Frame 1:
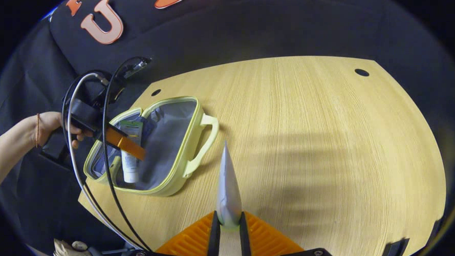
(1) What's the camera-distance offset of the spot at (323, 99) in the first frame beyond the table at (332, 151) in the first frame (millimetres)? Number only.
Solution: 106
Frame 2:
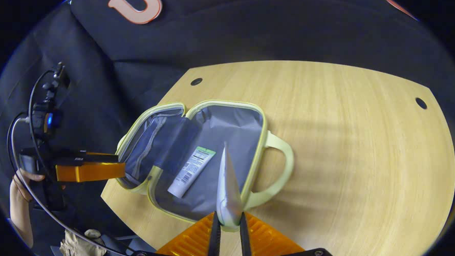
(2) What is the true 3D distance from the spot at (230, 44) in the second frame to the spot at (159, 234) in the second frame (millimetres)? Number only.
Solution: 708
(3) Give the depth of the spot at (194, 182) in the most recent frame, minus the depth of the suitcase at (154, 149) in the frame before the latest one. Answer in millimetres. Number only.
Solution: -79
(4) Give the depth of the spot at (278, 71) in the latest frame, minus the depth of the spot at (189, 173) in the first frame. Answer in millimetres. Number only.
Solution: 216
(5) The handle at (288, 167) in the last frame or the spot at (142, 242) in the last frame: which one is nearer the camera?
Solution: handle at (288, 167) in the last frame
